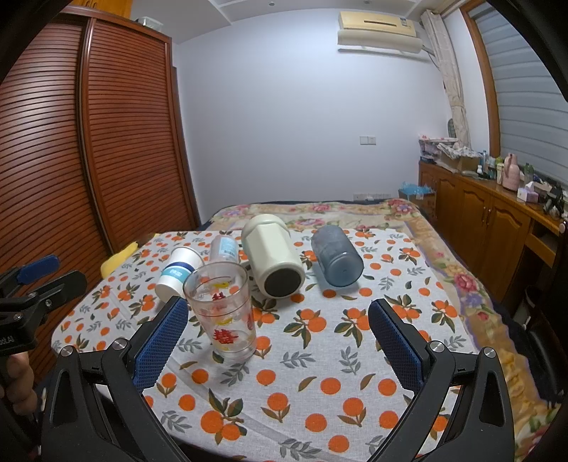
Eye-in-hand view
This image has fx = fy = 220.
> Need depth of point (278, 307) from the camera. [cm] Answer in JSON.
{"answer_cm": 30.0}
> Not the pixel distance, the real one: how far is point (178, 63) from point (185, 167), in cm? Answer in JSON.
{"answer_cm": 170.2}
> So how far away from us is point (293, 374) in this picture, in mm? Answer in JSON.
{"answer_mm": 200}
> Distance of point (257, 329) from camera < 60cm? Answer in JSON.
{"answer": true}
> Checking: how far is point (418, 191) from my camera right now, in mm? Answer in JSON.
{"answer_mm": 1656}
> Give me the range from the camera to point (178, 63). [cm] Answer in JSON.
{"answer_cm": 176.7}
